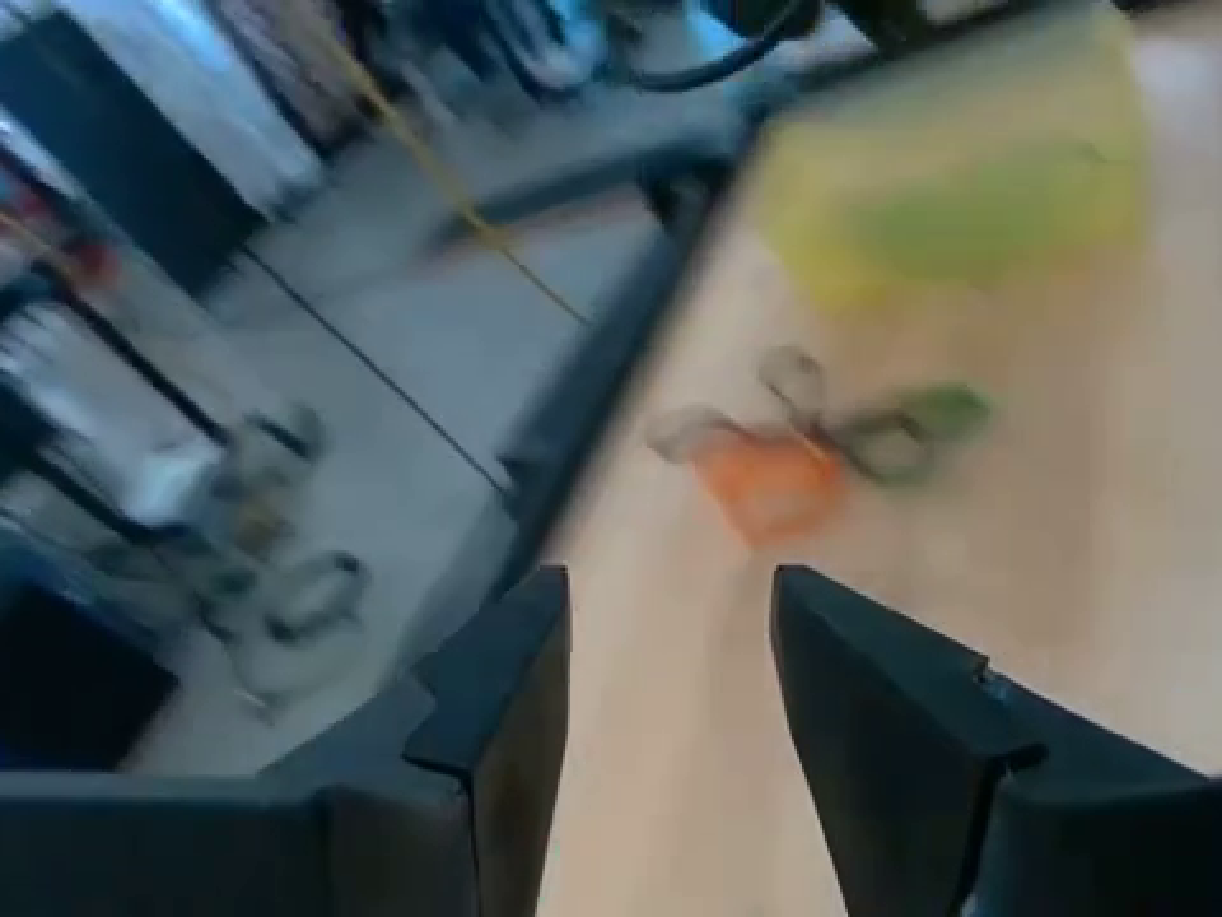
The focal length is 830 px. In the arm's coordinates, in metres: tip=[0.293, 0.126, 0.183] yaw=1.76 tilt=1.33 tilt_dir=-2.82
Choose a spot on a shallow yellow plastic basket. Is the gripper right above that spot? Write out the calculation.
Shallow yellow plastic basket: at (948, 177)
Going straight down, the gripper lands: below the picture
Error right in the picture ≈ 0.118 m
Error up in the picture ≈ 0.328 m
Picture right, in the arm's axes = (cos(yaw), sin(yaw)) = (cos(1.76), sin(1.76)) = (-0.188, 0.982)
Picture up, in the arm's axes = (-sin(yaw), cos(yaw)) = (-0.982, -0.188)
Move = error right × picture right + error up × picture up = 0.118 × (-0.188, 0.982) + 0.328 × (-0.982, -0.188) = (-0.344, 0.054) m
Goal = tip + move = (0.293, 0.126) + (-0.344, 0.054) = (-0.051, 0.180) m
Distance to move = √((-0.344)² + 0.054²) = 0.348 m
Lined up (within 0.02 m)? 0.348 ≥ 0.02, so no
